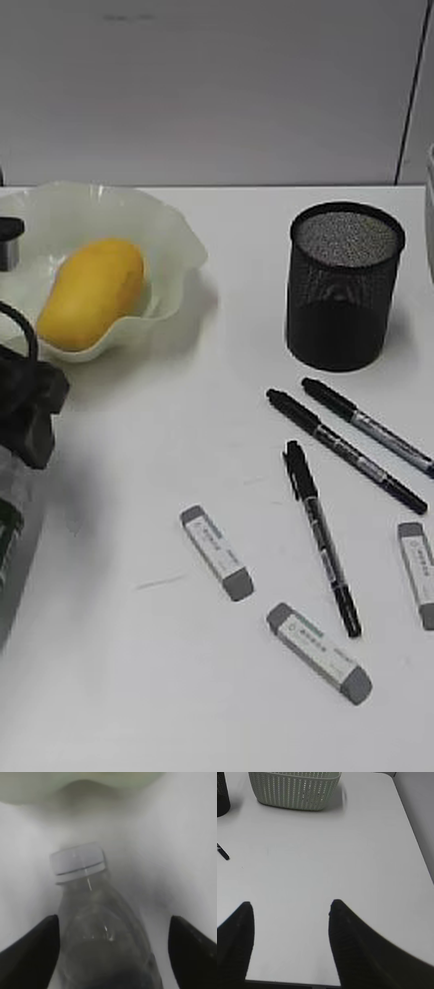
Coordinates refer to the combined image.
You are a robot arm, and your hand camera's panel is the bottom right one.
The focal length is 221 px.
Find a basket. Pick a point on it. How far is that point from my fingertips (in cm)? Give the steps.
Where the fingertips would meet: at (293, 918), depth: about 12.1 cm
Basket: at (294, 790), depth: about 46.3 cm
Ahead = object depth - fingertip depth = 46.3 - 12.1 = 34.2 cm
Right of the fingertips: about 0.0 cm
Down from the fingertips: about -19.5 cm
Distance = sqrt(ahead^2 + right^2 + down^2) = sqrt(34.2^2 + 0.0^2 + (-19.5)^2) = 39.4 cm
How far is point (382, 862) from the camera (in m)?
0.431
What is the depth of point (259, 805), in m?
0.512
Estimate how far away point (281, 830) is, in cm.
46.8
